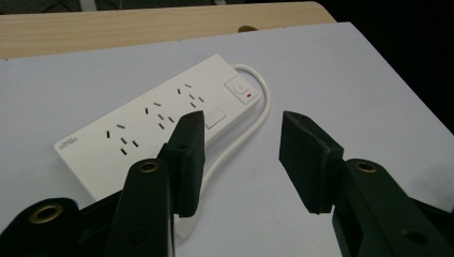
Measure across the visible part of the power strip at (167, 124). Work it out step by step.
Physical span ≈ 20.6 cm
Edges: (76, 175), (246, 81)
Span in pixels = √((246 - 76)² + (175 - 81)²) = 194 px
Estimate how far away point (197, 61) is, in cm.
32.5
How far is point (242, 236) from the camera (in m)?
0.229
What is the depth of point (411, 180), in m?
0.327
